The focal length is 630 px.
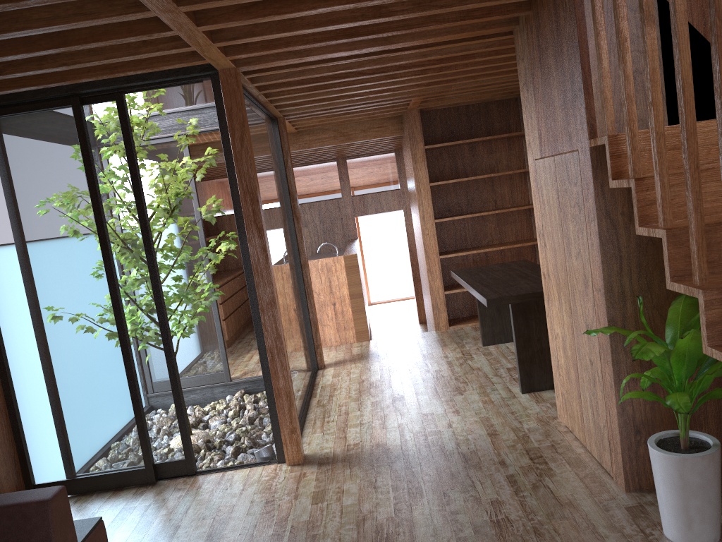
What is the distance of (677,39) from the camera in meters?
1.91

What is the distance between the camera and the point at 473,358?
5.36 metres

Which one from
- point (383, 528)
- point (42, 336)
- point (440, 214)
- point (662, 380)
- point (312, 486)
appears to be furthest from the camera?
point (440, 214)

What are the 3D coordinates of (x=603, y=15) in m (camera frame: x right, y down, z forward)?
(0.92, -1.02, 2.48)

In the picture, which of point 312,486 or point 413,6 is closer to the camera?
point 413,6

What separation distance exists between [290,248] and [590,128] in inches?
123

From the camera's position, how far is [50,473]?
12.2 feet

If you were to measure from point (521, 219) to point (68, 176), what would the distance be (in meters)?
4.73

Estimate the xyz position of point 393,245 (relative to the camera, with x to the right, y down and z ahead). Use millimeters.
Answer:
(404, -526, 11214)

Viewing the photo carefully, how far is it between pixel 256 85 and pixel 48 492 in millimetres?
2578

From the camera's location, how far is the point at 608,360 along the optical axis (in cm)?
280

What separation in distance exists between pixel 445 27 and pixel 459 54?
77 cm

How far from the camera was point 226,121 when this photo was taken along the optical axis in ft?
11.5

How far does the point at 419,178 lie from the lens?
21.0 feet

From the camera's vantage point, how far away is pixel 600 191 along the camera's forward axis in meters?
2.68

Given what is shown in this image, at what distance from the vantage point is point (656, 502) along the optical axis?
2724 millimetres

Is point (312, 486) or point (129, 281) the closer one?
point (312, 486)

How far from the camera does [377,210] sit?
893 centimetres

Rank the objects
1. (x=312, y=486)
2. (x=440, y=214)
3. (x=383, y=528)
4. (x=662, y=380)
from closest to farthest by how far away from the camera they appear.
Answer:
(x=662, y=380) → (x=383, y=528) → (x=312, y=486) → (x=440, y=214)

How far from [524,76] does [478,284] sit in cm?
175

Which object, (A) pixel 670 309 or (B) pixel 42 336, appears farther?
(B) pixel 42 336

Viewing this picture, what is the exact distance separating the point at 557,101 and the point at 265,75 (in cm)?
187

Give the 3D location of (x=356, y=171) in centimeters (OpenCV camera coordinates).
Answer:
(-21, -146, 892)
